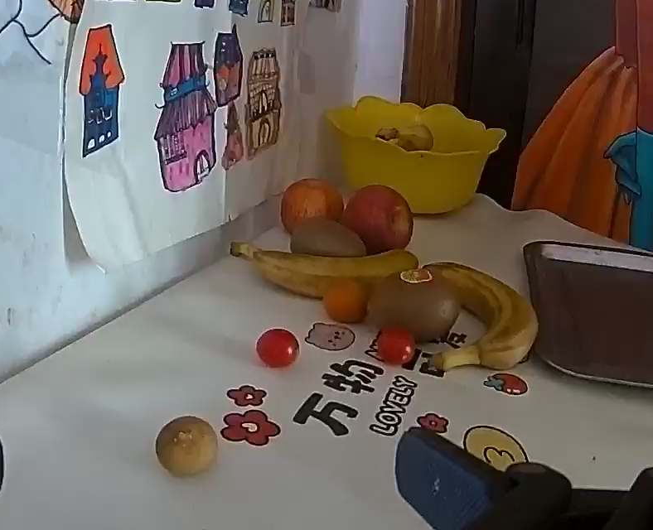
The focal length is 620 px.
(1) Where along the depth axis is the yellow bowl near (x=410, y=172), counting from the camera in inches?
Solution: 27.3 inches.
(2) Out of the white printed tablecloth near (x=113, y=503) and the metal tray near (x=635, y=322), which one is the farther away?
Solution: The metal tray.
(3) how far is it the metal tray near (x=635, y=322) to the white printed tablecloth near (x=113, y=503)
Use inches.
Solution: 18.5 inches.
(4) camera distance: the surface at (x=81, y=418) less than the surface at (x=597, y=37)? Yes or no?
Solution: Yes.
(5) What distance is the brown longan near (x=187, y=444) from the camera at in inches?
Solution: 10.7 inches.
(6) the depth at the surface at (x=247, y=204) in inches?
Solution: 22.8 inches.
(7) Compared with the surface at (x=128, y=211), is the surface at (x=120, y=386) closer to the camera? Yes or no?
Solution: Yes.
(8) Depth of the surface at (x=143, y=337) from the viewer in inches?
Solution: 15.6 inches.
